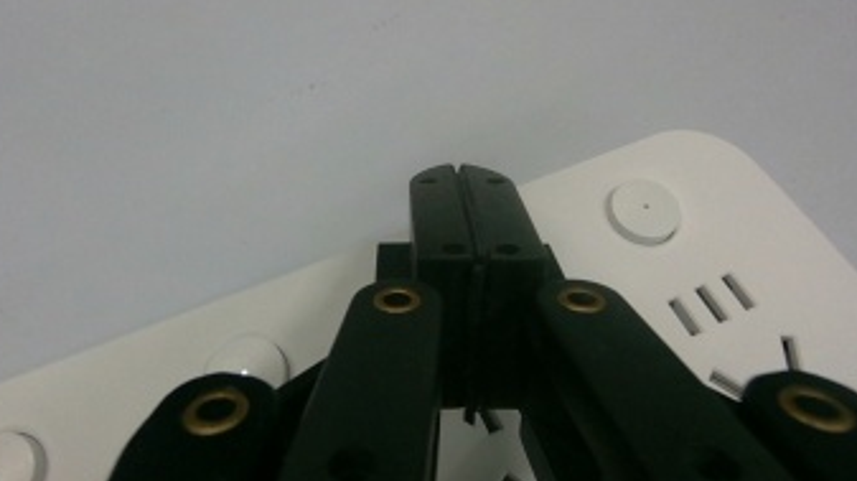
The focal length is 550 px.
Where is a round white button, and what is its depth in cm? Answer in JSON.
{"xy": [642, 207], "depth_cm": 11.5}
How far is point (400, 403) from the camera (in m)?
0.06
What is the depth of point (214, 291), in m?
0.14
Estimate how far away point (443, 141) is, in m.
0.17
